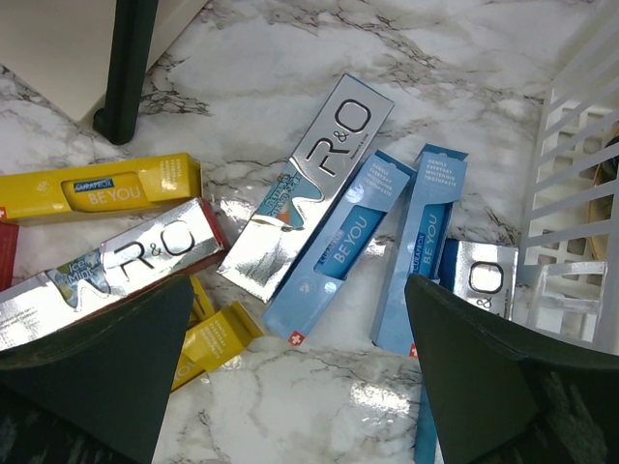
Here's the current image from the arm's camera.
1. open gripper how much for the light blue cardboard toothpaste box seen at <312, 284>?
1.5 in.
2. What's the physical length of the light blue cardboard toothpaste box seen at <312, 284>?
6.6 in.
